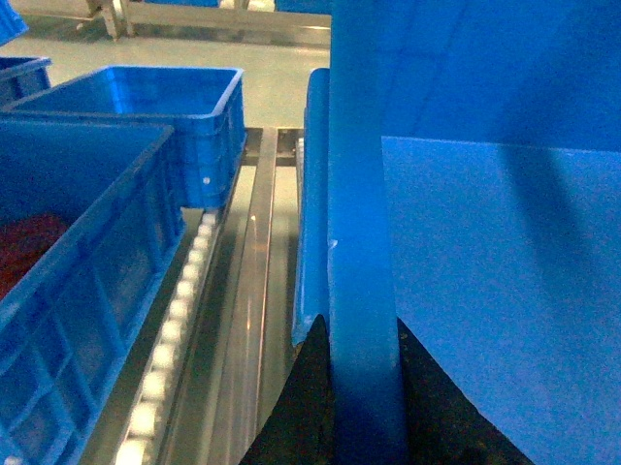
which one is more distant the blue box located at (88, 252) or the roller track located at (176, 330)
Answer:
the roller track
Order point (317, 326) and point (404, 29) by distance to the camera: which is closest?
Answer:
point (317, 326)
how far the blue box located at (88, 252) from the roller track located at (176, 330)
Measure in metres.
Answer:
0.153 metres
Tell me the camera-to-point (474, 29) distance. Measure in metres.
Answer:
0.244 metres
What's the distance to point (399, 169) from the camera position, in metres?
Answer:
0.313 metres
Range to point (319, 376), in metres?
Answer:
0.076 metres
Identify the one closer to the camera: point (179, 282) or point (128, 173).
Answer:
point (128, 173)
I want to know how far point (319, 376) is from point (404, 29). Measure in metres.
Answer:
0.236 metres
